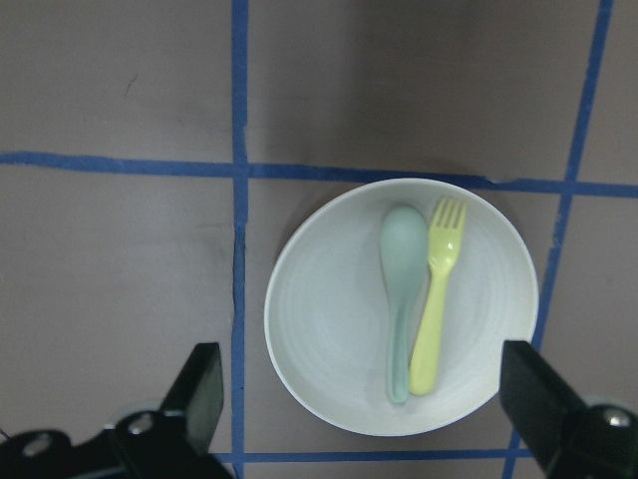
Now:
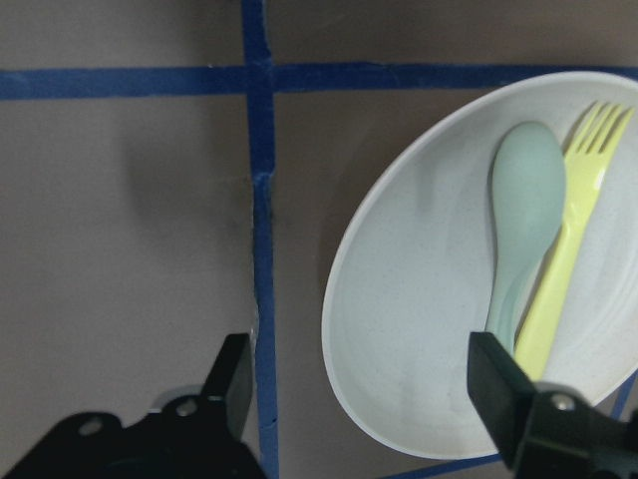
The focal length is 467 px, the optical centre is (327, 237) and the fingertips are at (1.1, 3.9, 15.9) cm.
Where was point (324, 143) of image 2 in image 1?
[276, 207]
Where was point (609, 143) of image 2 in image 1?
[458, 223]
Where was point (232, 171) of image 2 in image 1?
[223, 219]
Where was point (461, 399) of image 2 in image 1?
[373, 394]
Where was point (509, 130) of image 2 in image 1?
[392, 209]
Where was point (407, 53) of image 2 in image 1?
[325, 161]
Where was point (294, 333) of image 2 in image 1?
[257, 327]
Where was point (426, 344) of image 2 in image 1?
[345, 348]
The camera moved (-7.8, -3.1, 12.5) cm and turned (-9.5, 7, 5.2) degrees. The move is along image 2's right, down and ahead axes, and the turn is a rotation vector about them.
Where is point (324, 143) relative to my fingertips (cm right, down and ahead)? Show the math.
Match in image 1: (276, 207)
Lens distortion: small
Corrected for the turn = (276, 207) rotated by (9.5, -7, -5.2) degrees = (209, 134)
Shift in x = 209 - 324 = -115 px
Pixels from centre = 209 - 327 = -118 px
Depth = (focal length * move right - pixels from centre * move ahead) / shift = (467 * (-7.8) - (-118) * 12.5) / (-115) = (-3642.6 - (-1475)) / (-115) = -2167.6 / (-115) = 18.8 cm
Right of the camera = (x - centre x) * depth / focal length = (324 - 327) * 18.8 / 467 = -0.1 cm
Down from the camera = (y - centre y) * depth / focal length = (143 - 237) * 18.8 / 467 = -3.8 cm
From the fingertips = (right, down, depth) - fingertips = (-0.1, -3.8, 18.8) - (1.1, 3.9, 15.9) = (-1.2, -7.7, 2.9) cm
If I closed now, would that point be between the fingertips? no
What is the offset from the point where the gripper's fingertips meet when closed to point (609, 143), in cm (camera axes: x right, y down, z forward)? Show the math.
Match in image 1: (458, 223)
Lens distortion: small
Corrected for the turn = (458, 223) rotated by (9.5, -7, -5.2) degrees = (395, 137)
Shift in x = 395 - 609 = -214 px
Pixels from centre = 395 - 327 = 68 px
Depth = (focal length * move right - pixels from centre * move ahead) / shift = (467 * (-7.8) - 68 * 12.5) / (-214) = (-3642.6 - 850) / (-214) = -4492.6 / (-214) = 21.0 cm
Right of the camera = (x - centre x) * depth / focal length = (609 - 327) * 21.0 / 467 = 12.7 cm
Down from the camera = (y - centre y) * depth / focal length = (143 - 237) * 21.0 / 467 = -4.2 cm
From the fingertips = (right, down, depth) - fingertips = (12.7, -4.2, 21.0) - (1.1, 3.9, 15.9) = (11.6, -8.1, 5.1) cm
If I closed now, would that point be between the fingertips? no
